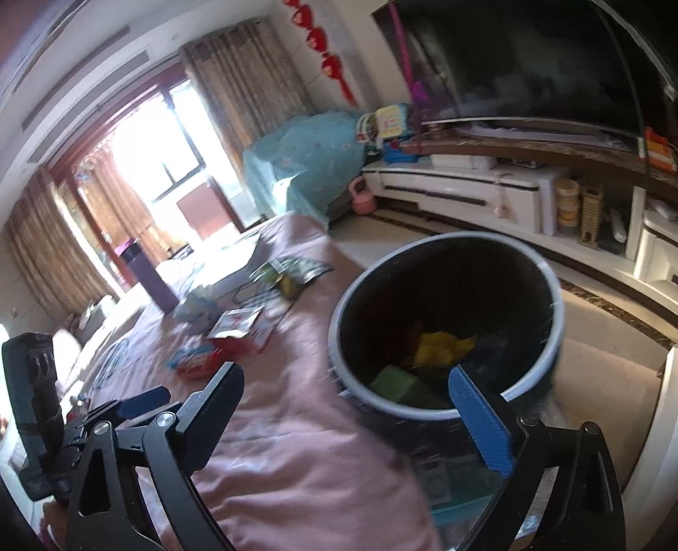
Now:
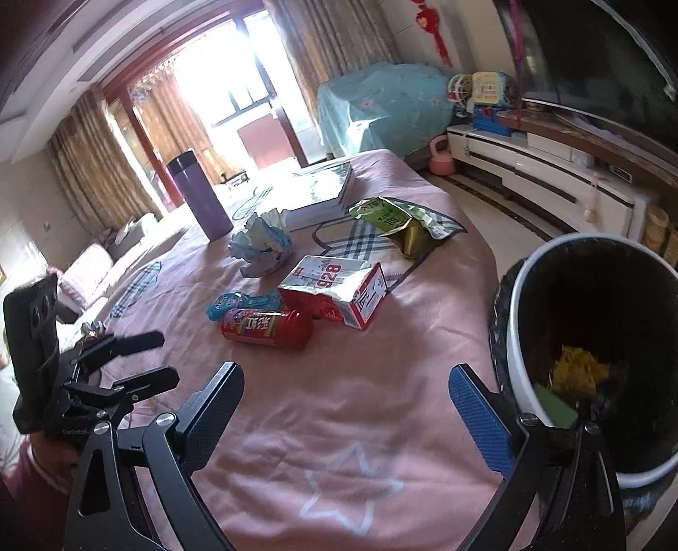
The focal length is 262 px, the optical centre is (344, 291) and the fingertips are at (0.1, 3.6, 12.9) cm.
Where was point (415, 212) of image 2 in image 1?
[295, 265]
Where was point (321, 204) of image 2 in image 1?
[235, 273]
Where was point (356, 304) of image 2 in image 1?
[249, 337]
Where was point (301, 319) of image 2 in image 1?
[222, 354]
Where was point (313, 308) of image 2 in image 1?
[228, 346]
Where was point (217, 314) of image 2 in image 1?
[174, 365]
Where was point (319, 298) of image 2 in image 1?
[228, 339]
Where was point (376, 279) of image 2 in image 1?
[263, 319]
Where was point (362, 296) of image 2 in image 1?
[253, 331]
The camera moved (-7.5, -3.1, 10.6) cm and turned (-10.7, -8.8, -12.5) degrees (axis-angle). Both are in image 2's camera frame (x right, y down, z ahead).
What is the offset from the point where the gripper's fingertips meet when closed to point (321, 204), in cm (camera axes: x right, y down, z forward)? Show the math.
Match in image 1: (235, 273)
Lens distortion: too large to triangulate
Depth by eye ≈ 34.4 cm
Right of the camera ≈ -3.1 cm
Down from the camera ≈ -11.9 cm
Offset = (right, down, depth) - fingertips = (-3.1, -11.9, 34.4) - (0.1, 3.6, 12.9) = (-3.2, -15.5, 21.5) cm
Would the fingertips close on that exact spot? no
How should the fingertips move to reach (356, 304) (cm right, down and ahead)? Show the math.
Match in image 1: (249, 337)
Lens distortion: too large to triangulate
Depth by eye ≈ 19.1 cm
Right of the camera = (x - centre x) × depth / focal length = (356 - 344) × 19.1 / 262 = 0.9 cm
Down from the camera = (y - centre y) × depth / focal length = (304 - 291) × 19.1 / 262 = 0.9 cm
Offset = (right, down, depth) - fingertips = (0.9, 0.9, 19.1) - (0.1, 3.6, 12.9) = (0.8, -2.7, 6.2) cm
Would the fingertips close on that exact spot? no
